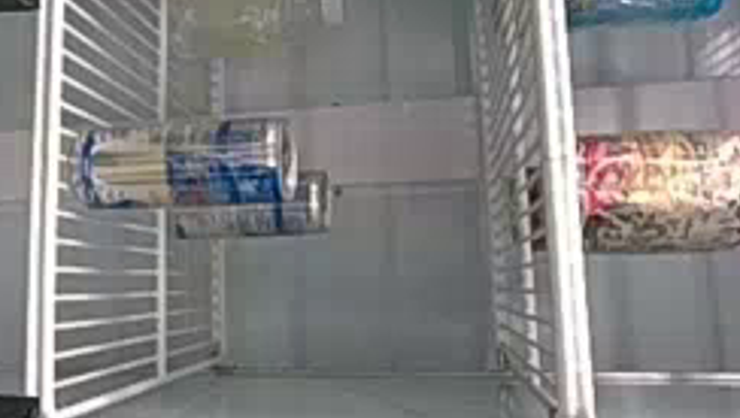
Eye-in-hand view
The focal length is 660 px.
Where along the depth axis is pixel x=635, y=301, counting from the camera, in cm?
67.4 centimeters.
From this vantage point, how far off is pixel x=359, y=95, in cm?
71.7 centimeters.
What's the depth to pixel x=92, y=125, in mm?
420 millimeters.
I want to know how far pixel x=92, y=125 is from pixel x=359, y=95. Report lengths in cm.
34.9 centimeters.
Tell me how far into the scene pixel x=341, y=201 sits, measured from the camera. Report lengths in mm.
704 millimeters.
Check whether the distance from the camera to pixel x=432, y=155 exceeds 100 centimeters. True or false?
False.
